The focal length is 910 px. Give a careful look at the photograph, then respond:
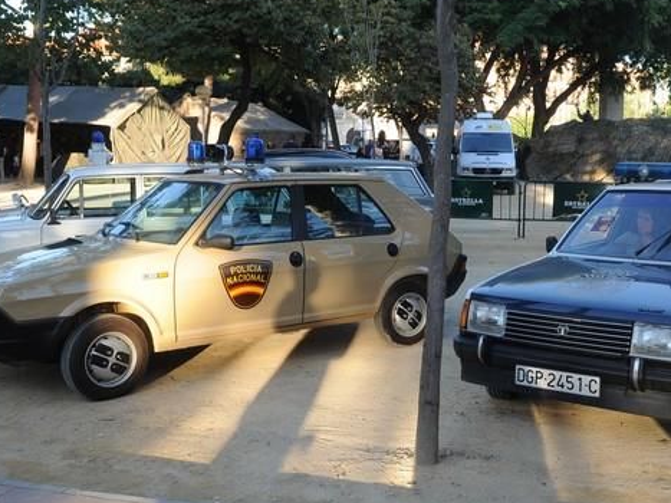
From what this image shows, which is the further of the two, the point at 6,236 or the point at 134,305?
the point at 6,236

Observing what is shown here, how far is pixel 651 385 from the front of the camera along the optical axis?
5.04 meters

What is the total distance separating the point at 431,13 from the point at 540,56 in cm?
550

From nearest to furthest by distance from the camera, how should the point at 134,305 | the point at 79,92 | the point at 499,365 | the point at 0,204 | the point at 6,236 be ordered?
1. the point at 499,365
2. the point at 134,305
3. the point at 6,236
4. the point at 0,204
5. the point at 79,92

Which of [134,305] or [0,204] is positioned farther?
[0,204]

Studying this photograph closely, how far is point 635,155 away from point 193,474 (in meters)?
32.4

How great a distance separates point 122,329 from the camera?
21.8ft

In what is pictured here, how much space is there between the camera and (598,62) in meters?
37.3

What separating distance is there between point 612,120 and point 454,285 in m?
33.7

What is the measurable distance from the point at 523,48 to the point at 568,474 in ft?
108

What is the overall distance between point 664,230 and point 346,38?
68.4 feet

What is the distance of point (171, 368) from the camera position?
762 centimetres

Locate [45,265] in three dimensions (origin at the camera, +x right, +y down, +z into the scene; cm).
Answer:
(-204, 10, 668)

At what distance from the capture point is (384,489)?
15.9 feet

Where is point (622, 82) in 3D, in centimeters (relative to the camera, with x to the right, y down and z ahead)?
(1242, -731, 3889)

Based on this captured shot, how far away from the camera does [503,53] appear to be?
1426 inches

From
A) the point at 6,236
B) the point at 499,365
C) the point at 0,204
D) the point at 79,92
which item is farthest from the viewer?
the point at 79,92

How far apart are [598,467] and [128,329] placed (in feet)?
11.3

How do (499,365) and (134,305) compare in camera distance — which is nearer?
(499,365)

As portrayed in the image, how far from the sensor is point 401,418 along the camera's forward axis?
621 centimetres

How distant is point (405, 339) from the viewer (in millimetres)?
8207

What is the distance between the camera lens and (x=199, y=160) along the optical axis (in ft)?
32.2

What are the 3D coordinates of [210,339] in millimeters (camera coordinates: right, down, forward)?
(-951, 680, 7079)
